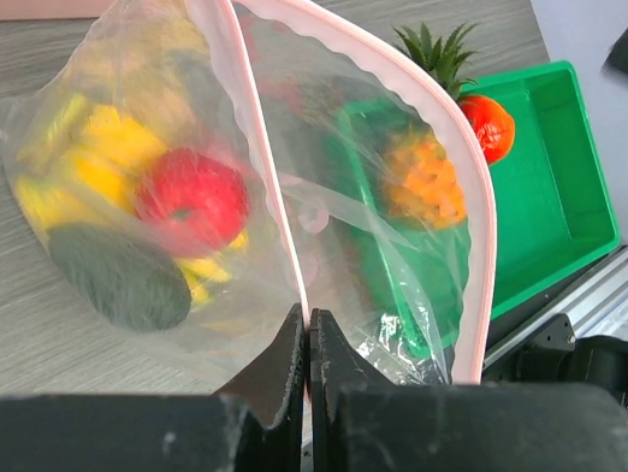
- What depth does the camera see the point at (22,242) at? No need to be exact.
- roughly 0.35 m
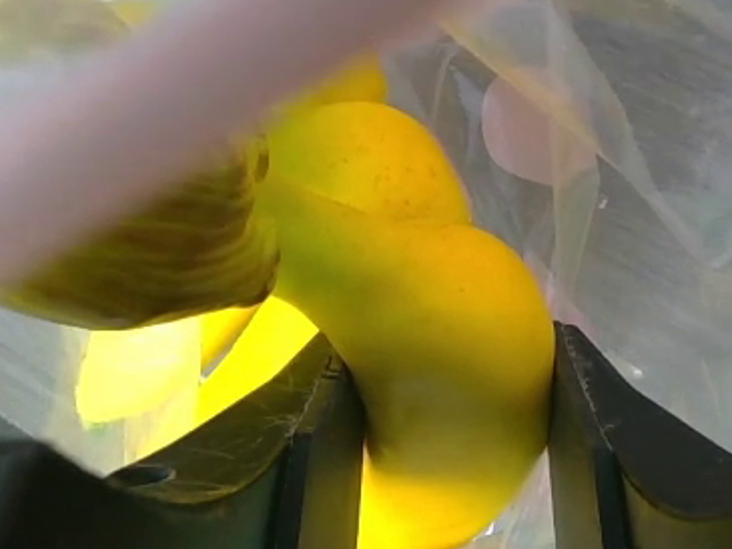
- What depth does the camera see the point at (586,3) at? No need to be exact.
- roughly 0.21 m
